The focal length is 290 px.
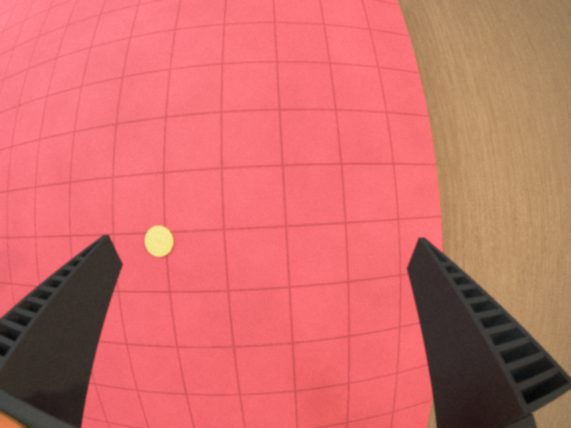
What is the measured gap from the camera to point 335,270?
0.22 meters

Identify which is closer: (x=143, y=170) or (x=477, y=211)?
(x=143, y=170)

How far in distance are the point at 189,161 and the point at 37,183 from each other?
0.16 m

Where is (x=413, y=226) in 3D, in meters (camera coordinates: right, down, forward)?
(0.108, 0.010, 0.224)

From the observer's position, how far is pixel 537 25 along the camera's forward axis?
1.11 m

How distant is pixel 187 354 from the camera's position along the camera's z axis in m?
0.20

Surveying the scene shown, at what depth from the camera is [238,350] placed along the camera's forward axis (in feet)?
0.68

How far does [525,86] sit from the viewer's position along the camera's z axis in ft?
3.40

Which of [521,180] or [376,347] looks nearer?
[376,347]

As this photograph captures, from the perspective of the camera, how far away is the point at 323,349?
212 millimetres

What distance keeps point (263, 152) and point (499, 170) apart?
1.22 m

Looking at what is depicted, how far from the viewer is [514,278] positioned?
3.164 feet

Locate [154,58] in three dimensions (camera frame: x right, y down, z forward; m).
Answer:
(-0.117, -0.139, 0.211)

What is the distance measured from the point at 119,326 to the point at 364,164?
0.24 metres

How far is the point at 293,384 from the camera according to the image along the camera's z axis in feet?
0.68

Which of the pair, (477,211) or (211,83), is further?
(477,211)

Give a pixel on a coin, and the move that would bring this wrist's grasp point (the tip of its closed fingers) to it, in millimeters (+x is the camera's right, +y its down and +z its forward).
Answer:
[159,241], offset (-87, 7, 109)

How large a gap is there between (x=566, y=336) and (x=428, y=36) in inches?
73.25
